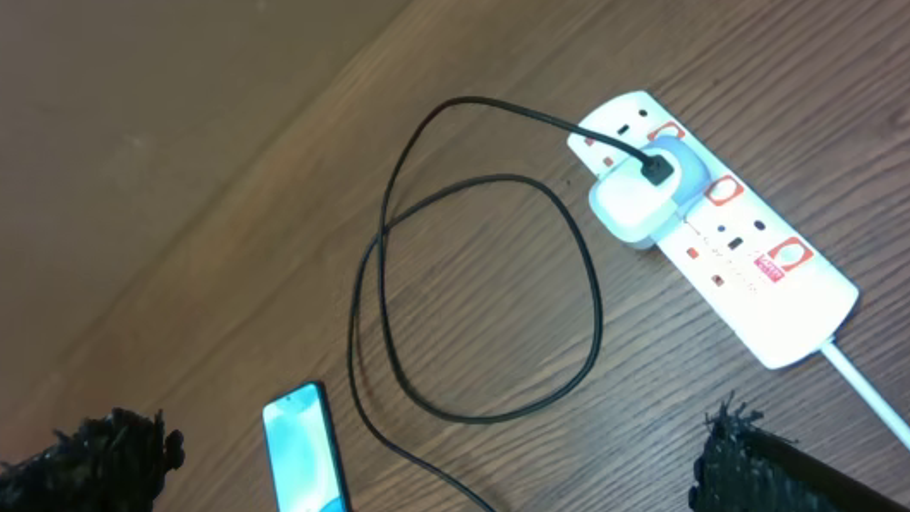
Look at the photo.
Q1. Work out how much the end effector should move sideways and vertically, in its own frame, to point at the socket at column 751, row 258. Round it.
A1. right: 7 in, down: 3 in

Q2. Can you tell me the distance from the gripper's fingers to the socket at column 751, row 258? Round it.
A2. 12 in

